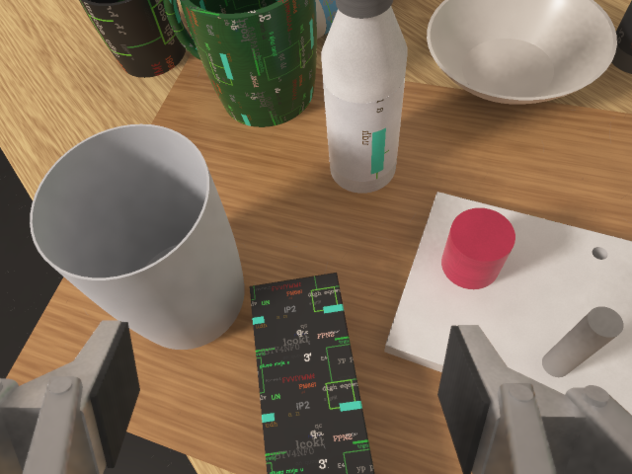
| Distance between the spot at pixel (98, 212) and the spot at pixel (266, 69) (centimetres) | 15.4 |
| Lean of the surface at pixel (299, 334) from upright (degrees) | 90 |
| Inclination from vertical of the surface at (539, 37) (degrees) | 46 |
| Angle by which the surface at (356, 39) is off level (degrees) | 70 |
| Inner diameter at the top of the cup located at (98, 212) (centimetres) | 9.0 |
